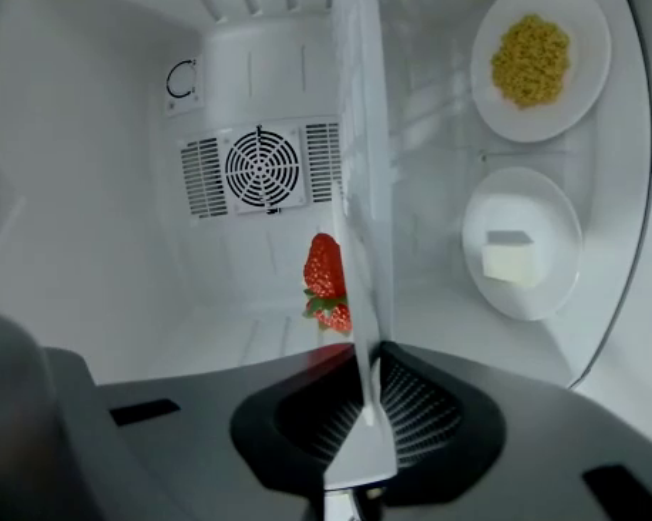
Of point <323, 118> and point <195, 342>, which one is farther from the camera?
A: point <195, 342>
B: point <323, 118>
A
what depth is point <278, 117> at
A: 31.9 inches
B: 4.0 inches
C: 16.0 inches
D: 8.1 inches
D
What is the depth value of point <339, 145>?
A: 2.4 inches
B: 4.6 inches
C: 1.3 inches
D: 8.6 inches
D
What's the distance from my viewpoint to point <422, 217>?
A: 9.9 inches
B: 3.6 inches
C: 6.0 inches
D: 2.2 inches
A
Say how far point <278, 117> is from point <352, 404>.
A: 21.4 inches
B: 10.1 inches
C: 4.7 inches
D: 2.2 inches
B
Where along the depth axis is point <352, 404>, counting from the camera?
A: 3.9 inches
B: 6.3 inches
A
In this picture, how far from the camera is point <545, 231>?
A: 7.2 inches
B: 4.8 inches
B
